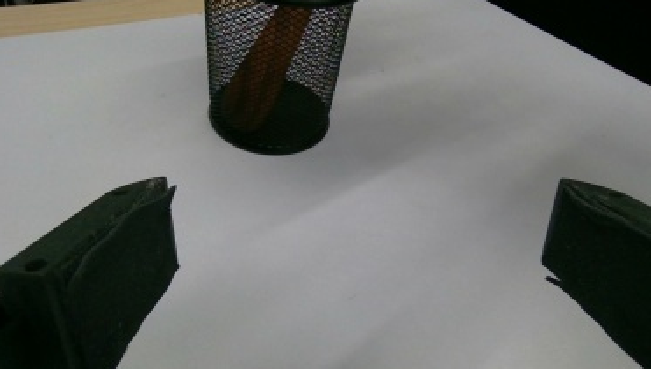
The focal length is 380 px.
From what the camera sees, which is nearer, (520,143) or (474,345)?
(474,345)

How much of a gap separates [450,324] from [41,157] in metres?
0.234

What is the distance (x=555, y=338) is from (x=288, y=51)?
19.9 cm

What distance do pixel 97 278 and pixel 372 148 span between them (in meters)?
0.219

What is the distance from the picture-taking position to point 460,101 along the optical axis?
0.331 m

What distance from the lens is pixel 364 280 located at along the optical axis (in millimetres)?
191

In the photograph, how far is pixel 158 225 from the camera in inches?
3.13

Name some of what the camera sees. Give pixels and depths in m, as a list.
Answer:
- brush handle (265, 60): 0.202 m

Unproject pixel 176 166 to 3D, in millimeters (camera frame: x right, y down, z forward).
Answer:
(-87, -11, 224)

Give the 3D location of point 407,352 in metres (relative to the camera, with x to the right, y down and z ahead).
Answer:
(0.037, 0.076, 0.169)

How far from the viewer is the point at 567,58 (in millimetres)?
442

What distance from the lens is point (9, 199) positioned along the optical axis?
190mm

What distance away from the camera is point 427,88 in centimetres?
33.6

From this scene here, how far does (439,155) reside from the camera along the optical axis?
273 millimetres

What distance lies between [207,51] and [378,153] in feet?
0.408

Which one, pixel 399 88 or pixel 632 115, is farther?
pixel 632 115

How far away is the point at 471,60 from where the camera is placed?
15.39 inches

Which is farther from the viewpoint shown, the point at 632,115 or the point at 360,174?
the point at 632,115
